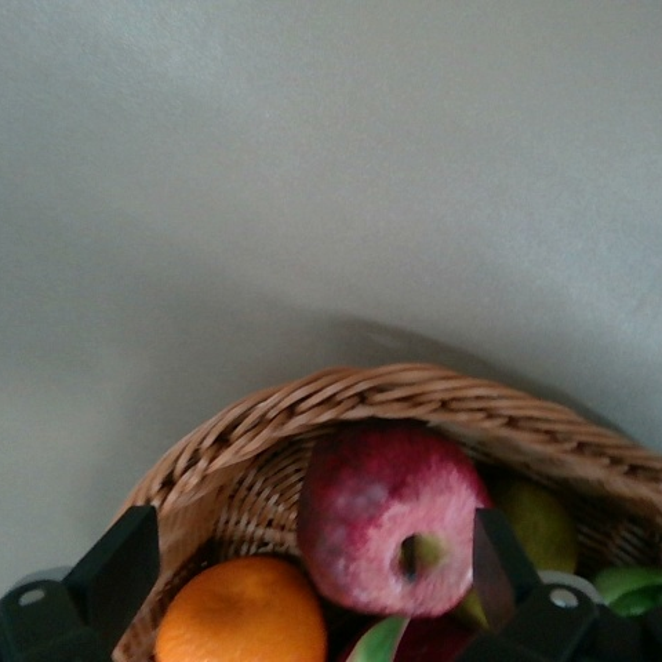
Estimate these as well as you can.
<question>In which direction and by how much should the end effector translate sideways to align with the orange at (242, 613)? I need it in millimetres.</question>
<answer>left: 34 millimetres</answer>
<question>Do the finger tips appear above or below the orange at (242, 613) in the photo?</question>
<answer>above</answer>
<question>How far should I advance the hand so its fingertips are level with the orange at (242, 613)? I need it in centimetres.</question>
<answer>5.0 centimetres</answer>
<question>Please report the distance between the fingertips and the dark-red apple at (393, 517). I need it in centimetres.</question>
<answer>2.9 centimetres</answer>
